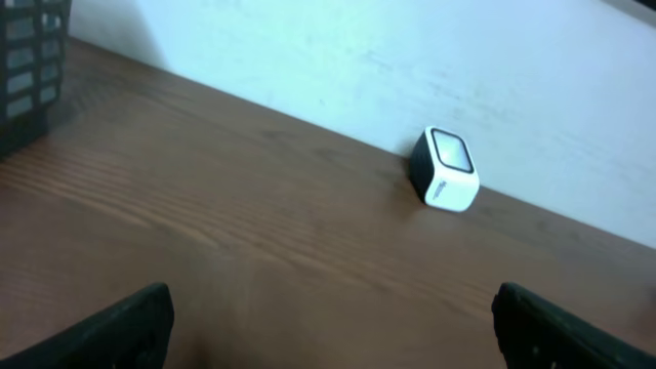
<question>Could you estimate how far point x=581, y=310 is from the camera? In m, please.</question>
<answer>Close to 0.450 m.</answer>
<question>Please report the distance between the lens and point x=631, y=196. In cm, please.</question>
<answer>I'd say 69.0 cm.</answer>
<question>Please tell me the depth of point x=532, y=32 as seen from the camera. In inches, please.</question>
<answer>It's about 19.9 in away.</answer>
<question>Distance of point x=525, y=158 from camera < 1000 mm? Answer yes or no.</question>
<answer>yes</answer>
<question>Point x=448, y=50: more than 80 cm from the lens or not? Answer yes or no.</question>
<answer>no</answer>
